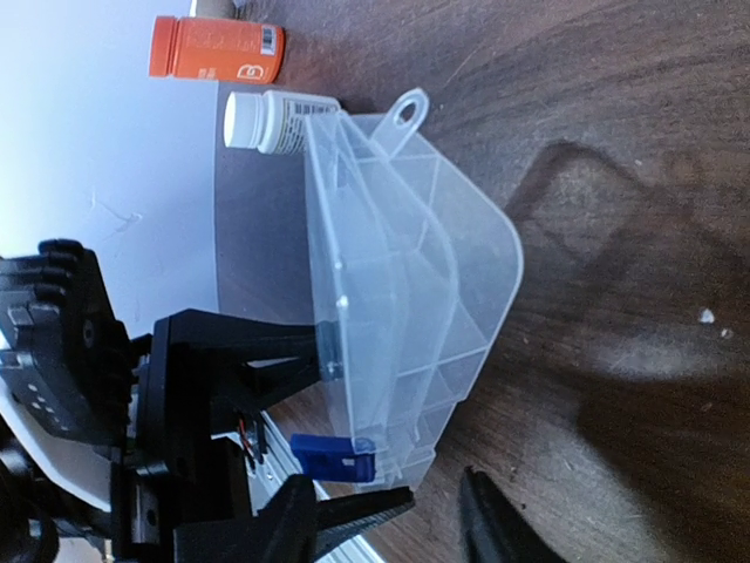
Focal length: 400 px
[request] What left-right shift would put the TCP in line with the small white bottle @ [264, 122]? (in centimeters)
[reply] left 5.9 cm
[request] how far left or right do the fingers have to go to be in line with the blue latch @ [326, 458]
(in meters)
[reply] left 0.015 m
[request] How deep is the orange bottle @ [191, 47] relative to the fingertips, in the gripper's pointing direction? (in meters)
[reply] approx. 0.226 m
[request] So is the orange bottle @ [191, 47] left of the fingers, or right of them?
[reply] left
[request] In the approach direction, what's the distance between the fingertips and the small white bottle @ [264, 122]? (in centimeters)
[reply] approx. 13.2 cm
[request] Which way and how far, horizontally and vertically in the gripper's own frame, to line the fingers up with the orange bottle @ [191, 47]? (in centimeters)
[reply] left 14.4 cm, up 14.9 cm
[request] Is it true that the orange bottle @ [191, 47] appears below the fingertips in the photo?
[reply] no
